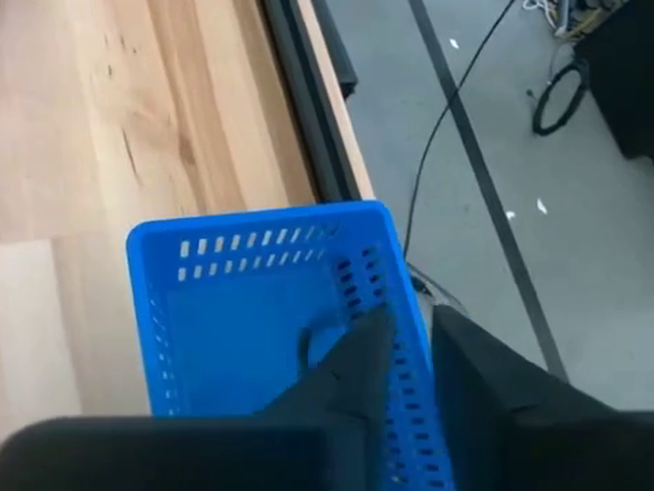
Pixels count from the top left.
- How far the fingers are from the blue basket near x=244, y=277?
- 13.8 centimetres
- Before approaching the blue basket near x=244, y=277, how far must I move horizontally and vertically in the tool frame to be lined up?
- left by 7.5 centimetres; down by 3.8 centimetres
